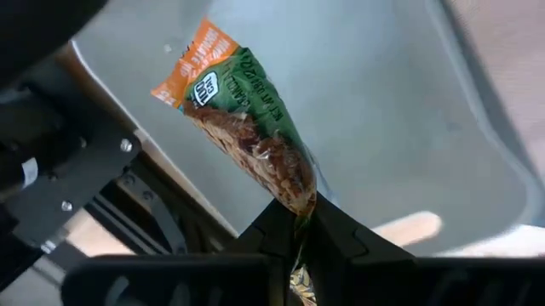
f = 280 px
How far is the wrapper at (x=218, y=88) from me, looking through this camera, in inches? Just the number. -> 3.6
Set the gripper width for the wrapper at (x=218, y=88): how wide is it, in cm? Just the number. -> 2.7
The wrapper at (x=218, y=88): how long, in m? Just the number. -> 0.059
